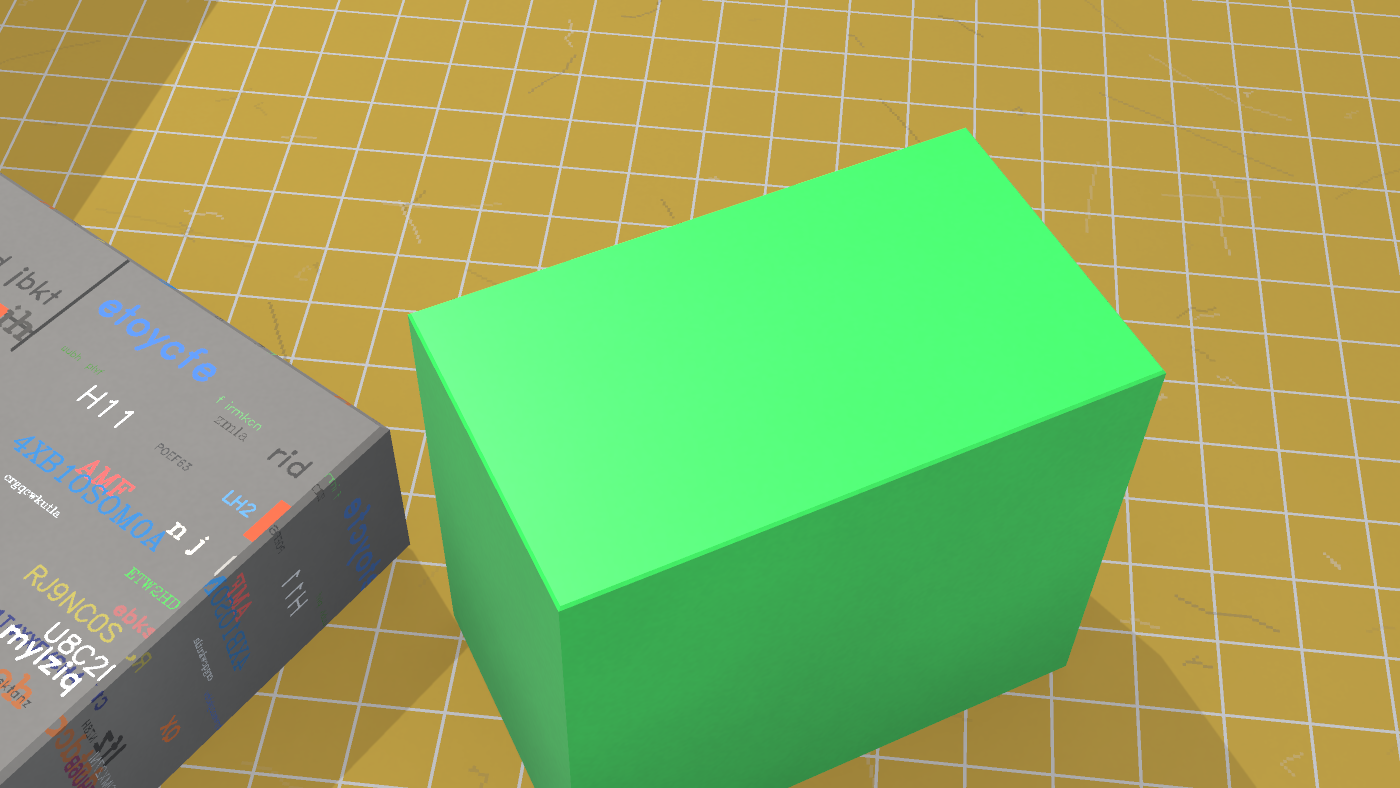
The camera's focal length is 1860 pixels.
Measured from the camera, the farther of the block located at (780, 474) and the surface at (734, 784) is the surface at (734, 784).
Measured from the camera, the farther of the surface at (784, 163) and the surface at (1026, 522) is the surface at (784, 163).
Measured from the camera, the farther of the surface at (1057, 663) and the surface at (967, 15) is the surface at (967, 15).
